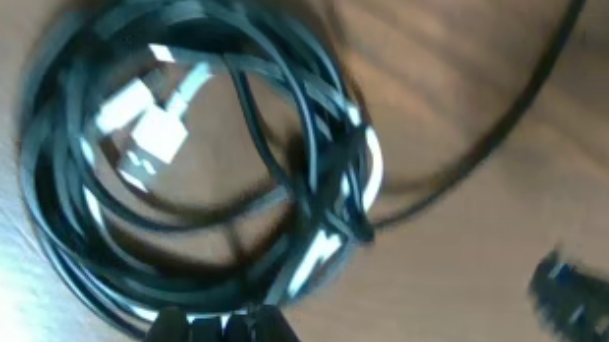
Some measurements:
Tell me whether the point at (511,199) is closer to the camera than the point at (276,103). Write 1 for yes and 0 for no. 0
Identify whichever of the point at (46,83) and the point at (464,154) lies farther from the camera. The point at (464,154)
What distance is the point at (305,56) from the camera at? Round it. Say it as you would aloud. Twenty-three centimetres
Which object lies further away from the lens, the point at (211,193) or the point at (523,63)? The point at (523,63)
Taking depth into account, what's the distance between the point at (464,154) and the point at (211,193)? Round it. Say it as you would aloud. Eleven centimetres
